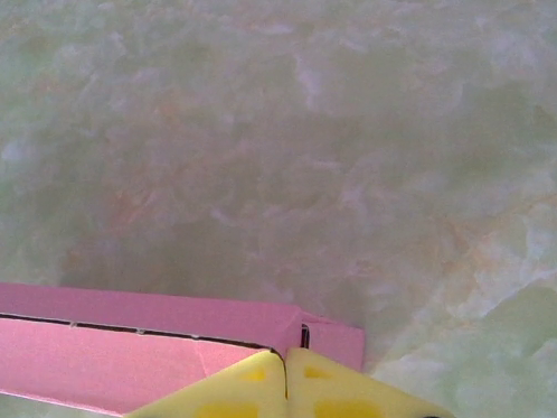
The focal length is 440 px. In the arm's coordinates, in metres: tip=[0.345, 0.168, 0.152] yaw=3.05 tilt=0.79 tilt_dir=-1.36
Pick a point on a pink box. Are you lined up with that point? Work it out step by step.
Pink box: at (102, 352)
Where the gripper would land, going straight down: (365, 355)
Error right in the picture ≈ -0.053 m
Error up in the picture ≈ 0.005 m
Picture right, in the arm's axes = (cos(yaw), sin(yaw)) = (cos(3.05), sin(3.05)) = (-0.996, 0.091)
Picture up, in the arm's axes = (-sin(yaw), cos(yaw)) = (-0.091, -0.996)
Move = error right × picture right + error up × picture up = -0.053 × (-0.996, 0.091) + 0.005 × (-0.091, -0.996) = (0.052, -0.010) m
New position = tip + move = (0.345, 0.168) + (0.052, -0.010) = (0.397, 0.158) m
Length of the move = √(0.052² + (-0.010)²) = 0.053 m
Lined up (within 0.02 m)? 0.053 ≥ 0.02, so no
